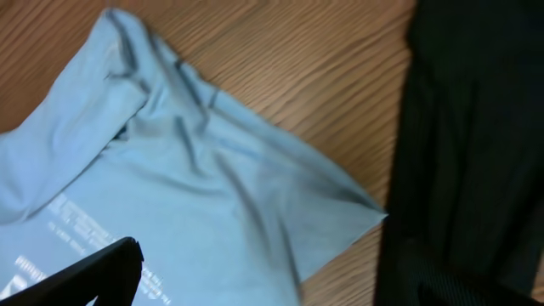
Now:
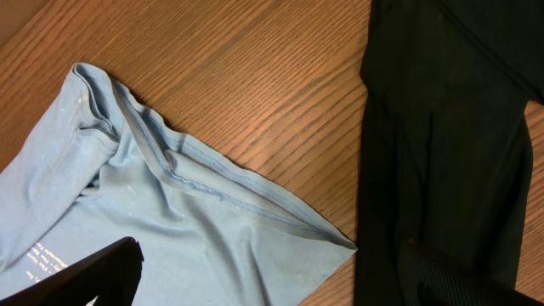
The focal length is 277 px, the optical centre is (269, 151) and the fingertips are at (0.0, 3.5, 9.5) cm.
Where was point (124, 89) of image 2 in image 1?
[158, 39]
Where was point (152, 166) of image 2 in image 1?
[184, 120]
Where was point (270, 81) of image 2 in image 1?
[310, 39]
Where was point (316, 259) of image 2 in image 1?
[344, 223]
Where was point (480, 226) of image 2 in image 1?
[513, 199]
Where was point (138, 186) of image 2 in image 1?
[167, 141]
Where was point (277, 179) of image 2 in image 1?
[310, 141]
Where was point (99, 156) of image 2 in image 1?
[127, 108]
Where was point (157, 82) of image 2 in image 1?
[192, 34]
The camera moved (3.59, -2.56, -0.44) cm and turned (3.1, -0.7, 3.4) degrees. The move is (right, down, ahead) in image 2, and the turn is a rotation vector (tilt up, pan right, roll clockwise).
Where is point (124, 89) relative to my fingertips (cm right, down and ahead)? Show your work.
Same point in image 1: (158, 39)
Lens distortion: small
Corrected for the turn = (158, 39) rotated by (-3.1, 0.7, -3.4) degrees = (158, 63)
Shift in x = 158 − 124 = 34 px
Pixels from centre = 158 − 269 = -111 px
Depth = (focal length × move right − pixels from centre × move ahead) / shift = (277 × 3.59 − (-111) × (-0.44)) / 34 = (994.43 − 48.84) / 34 = 945.59 / 34 = 27.8 cm
Right of the camera ≈ -14.7 cm
Down from the camera ≈ -6.3 cm
From the fingertips = (right, down, depth) − fingertips = (-14.7, -6.3, 27.8) − (0.0, 3.5, 9.5) = (-14.7, -9.8, 18.3) cm
Would the fingertips close on that exact spot? no
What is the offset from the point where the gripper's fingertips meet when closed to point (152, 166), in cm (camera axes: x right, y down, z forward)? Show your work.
Same point in image 1: (184, 120)
Lens distortion: small
Corrected for the turn = (184, 120) rotated by (-3.1, 0.7, -3.4) degrees = (187, 140)
Shift in x = 187 − 152 = 35 px
Pixels from centre = 187 − 269 = -82 px
Depth = (focal length × move right − pixels from centre × move ahead) / shift = (277 × 3.59 − (-82) × (-0.44)) / 35 = (994.43 − 36.08) / 35 = 958.35 / 35 = 27.4 cm
Right of the camera = (x − centre x) × depth / focal length = (152 − 269) × 27.4 / 277 = -11.6 cm
Down from the camera = (y − centre y) × depth / focal length = (166 − 151) × 27.4 / 277 = 1.5 cm
From the fingertips = (right, down, depth) − fingertips = (-11.6, 1.5, 27.4) − (0.0, 3.5, 9.5) = (-11.6, -2.0, 17.9) cm
Would the fingertips close on that exact spot? no
